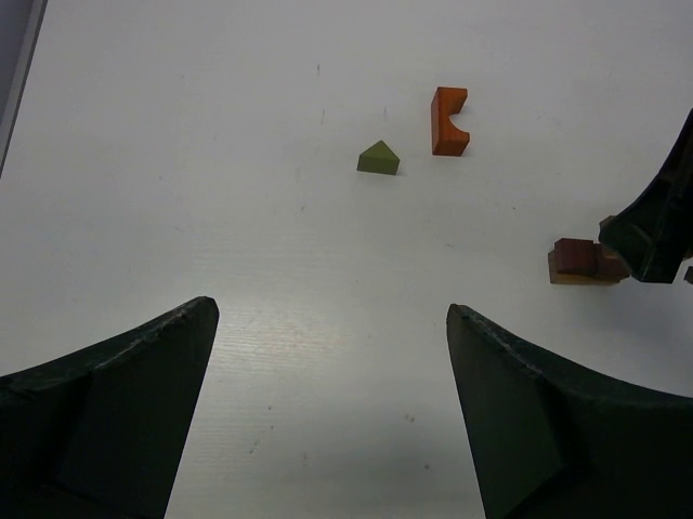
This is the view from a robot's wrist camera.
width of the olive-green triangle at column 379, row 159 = 36 mm
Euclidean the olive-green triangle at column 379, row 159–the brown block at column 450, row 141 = 71 mm
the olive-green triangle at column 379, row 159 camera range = 394 mm
